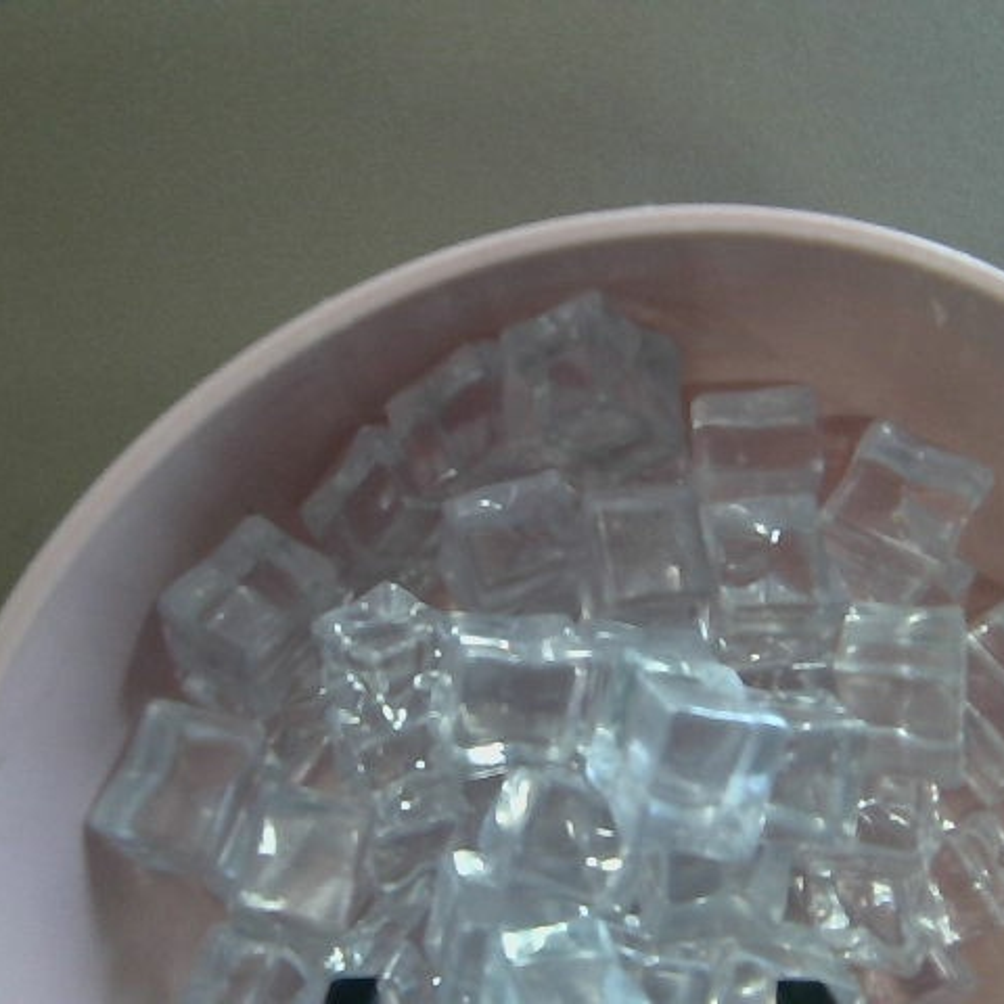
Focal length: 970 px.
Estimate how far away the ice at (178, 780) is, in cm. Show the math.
Actual size ~ 2.7 cm
Edge pixels: (141, 862), (210, 712)
Size in pixels = sqrt((210 - 141)**2 + (862 - 712)**2) = 165 px
Distance from the camera = focal length * actual size / size in pixels = 970 * 2.7 / 165 = 15.9 cm
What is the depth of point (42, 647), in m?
0.120
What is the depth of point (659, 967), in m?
0.170
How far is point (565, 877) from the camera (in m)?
0.166
